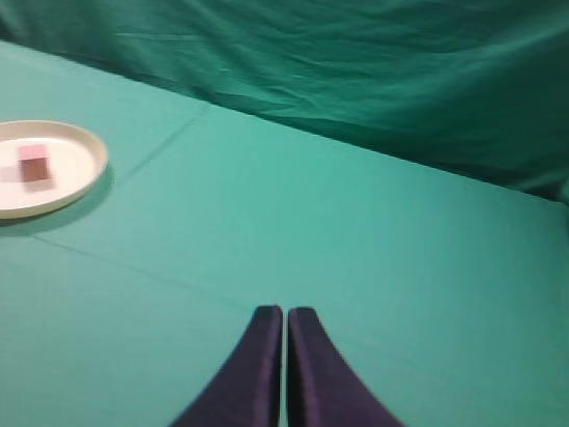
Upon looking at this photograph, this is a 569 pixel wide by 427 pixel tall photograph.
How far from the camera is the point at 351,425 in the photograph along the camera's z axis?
7.3 cm

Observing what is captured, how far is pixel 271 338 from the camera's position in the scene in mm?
99

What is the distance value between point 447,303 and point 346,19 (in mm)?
400

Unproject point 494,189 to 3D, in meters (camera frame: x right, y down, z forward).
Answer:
(0.283, -0.033, 0.687)

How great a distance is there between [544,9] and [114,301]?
573 mm

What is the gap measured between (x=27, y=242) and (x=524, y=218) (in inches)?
22.54

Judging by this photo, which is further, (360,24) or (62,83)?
(62,83)

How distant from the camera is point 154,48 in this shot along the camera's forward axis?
2.666ft

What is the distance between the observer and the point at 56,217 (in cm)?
55.3

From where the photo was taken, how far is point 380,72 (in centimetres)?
70.4

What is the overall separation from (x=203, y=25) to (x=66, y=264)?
0.436 metres

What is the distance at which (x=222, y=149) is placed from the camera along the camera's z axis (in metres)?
0.696

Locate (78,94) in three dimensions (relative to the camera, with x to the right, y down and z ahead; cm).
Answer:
(-31.9, -18.4, 78.3)

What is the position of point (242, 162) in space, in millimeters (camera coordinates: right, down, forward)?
(-57, -69, 678)

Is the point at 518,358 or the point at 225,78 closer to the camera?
the point at 518,358

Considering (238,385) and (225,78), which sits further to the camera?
(225,78)

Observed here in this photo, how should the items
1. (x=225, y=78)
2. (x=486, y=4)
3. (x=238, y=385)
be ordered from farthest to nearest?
(x=225, y=78), (x=486, y=4), (x=238, y=385)

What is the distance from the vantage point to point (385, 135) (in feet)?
2.468

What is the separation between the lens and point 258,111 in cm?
80.5

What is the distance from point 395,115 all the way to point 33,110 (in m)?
0.521

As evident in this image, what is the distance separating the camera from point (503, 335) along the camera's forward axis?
0.488m

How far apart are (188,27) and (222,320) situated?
501mm

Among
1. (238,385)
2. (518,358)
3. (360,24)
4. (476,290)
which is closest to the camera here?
(238,385)
